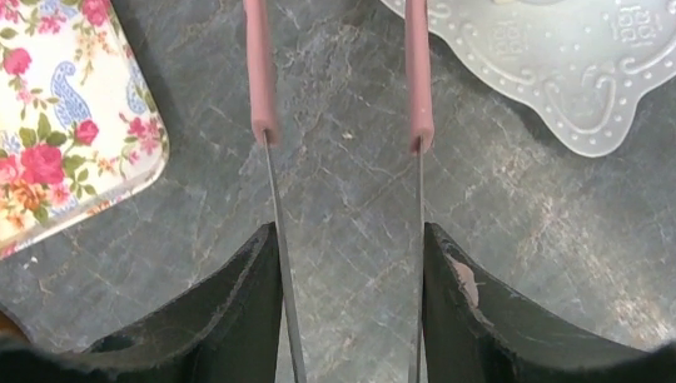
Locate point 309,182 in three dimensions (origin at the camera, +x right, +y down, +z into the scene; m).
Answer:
(-0.014, -0.005, 0.285)

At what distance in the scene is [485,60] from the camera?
252 mm

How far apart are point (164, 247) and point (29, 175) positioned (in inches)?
3.27

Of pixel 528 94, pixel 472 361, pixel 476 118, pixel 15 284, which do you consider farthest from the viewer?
pixel 15 284

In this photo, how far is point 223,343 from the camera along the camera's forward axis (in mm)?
76

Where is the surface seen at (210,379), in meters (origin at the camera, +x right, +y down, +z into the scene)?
(-0.015, 0.023, 0.067)

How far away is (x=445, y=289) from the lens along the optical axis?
0.098 m

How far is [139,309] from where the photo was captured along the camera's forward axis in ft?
0.983

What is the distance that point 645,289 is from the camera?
27.0 cm

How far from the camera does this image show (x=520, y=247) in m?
0.275

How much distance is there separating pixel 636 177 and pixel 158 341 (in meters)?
0.260

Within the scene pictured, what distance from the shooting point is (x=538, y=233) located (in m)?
0.273

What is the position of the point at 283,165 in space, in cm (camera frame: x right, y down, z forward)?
(-2.8, -1.4, 28.6)

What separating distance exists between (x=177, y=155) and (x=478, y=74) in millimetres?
161

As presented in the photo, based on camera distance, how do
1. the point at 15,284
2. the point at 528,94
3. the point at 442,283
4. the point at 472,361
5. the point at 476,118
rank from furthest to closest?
the point at 15,284
the point at 476,118
the point at 528,94
the point at 442,283
the point at 472,361

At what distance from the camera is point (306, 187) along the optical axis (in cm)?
28.5

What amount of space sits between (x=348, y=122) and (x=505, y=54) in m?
0.085

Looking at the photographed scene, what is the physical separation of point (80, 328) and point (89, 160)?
0.092 m

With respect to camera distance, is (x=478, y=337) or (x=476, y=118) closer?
(x=478, y=337)

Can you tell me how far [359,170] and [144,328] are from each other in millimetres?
204

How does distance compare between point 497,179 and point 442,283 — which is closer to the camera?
point 442,283

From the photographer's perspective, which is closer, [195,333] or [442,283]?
[195,333]

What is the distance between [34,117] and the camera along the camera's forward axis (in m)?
0.294
